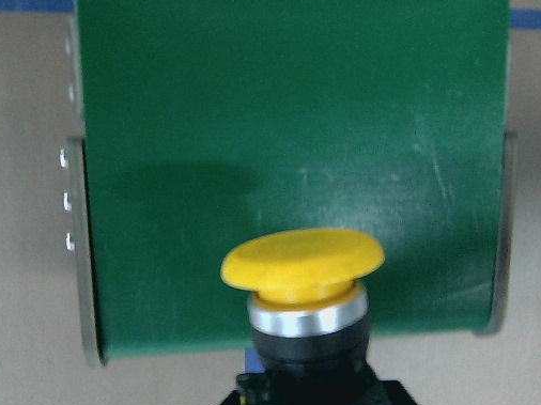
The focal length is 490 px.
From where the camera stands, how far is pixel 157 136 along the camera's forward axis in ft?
0.551

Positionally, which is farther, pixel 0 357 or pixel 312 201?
pixel 0 357

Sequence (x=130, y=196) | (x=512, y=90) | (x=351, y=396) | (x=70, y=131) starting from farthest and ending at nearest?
(x=512, y=90) → (x=70, y=131) → (x=130, y=196) → (x=351, y=396)

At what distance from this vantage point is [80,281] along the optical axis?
0.171 meters

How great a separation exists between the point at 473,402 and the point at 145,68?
0.251 metres

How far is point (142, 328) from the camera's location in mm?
176

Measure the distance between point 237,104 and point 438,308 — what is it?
108 millimetres

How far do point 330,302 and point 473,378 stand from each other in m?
0.196

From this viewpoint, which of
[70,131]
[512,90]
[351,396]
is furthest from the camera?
[512,90]

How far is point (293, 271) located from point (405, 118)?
0.082 metres

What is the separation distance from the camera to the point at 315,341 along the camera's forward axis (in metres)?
0.124

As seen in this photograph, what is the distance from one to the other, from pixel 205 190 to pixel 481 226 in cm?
10.4

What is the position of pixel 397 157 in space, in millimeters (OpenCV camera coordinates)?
(46, -16, 178)

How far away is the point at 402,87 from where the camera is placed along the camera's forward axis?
176 mm

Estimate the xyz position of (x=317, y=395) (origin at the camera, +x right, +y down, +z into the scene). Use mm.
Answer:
(12, 49, 124)

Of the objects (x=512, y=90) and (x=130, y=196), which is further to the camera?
(x=512, y=90)

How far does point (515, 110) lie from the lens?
261 millimetres

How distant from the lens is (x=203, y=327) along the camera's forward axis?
0.586 feet

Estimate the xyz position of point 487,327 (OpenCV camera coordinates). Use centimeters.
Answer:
(8.5, 4.9, 19.1)

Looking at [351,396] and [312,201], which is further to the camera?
[312,201]

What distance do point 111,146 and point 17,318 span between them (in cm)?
12.7

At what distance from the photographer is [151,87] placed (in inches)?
6.53

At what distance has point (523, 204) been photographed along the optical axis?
26.8 cm
